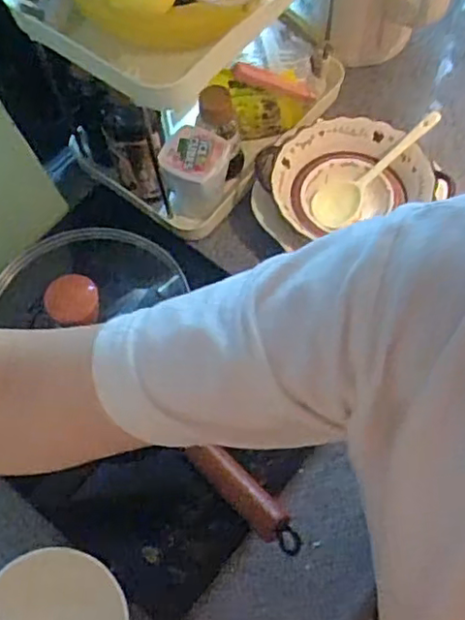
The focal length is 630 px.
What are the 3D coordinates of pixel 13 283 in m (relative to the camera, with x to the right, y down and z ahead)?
(-0.201, -0.024, 0.581)

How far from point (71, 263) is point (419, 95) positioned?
52.2cm

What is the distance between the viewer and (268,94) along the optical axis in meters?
0.670

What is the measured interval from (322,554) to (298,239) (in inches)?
11.54

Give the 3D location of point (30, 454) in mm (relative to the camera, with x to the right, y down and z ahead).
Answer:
(-104, 75, 325)

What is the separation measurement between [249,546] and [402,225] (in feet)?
1.266

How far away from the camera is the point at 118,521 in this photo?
0.540 m

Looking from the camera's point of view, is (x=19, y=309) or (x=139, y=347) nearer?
(x=139, y=347)

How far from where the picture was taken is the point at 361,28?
73.0cm

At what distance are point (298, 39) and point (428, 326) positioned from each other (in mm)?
598

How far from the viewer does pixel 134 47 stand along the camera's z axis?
1.730 ft

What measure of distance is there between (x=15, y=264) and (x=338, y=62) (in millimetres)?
454

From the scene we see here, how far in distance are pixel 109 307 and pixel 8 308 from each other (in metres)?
0.095

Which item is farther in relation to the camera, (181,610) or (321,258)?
(181,610)

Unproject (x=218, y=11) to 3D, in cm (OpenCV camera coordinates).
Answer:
(-1.1, -23.4, 49.7)

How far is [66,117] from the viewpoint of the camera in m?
0.677

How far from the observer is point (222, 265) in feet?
2.231

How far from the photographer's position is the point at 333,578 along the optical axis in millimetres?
527

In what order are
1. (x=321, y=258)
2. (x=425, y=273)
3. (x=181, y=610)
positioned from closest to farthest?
(x=425, y=273) → (x=321, y=258) → (x=181, y=610)

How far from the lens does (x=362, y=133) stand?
66.5cm

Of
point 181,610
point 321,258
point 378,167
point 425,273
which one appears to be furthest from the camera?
point 378,167

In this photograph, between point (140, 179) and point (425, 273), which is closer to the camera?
point (425, 273)

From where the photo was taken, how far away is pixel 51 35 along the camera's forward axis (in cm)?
50.7
